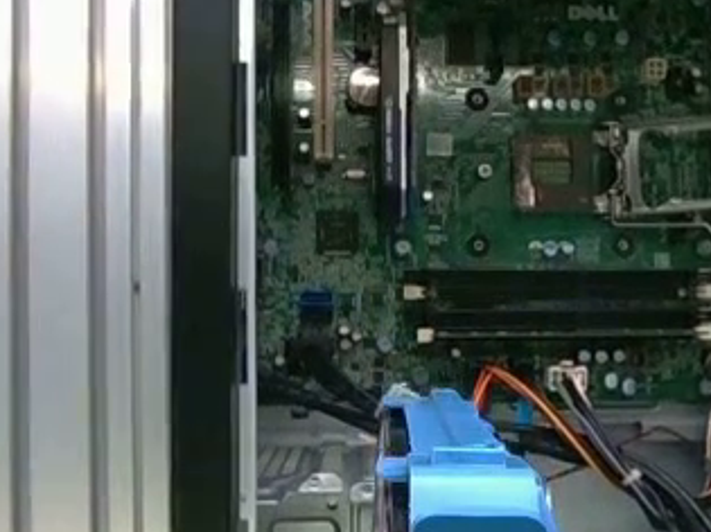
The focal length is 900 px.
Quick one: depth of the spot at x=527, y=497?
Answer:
118 millimetres.
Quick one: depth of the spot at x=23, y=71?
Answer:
476 millimetres.
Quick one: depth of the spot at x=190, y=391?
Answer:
291 millimetres.
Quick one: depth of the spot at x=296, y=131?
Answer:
451 millimetres.
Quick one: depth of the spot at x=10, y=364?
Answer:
466 millimetres.
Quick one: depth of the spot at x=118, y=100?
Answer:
476 millimetres.
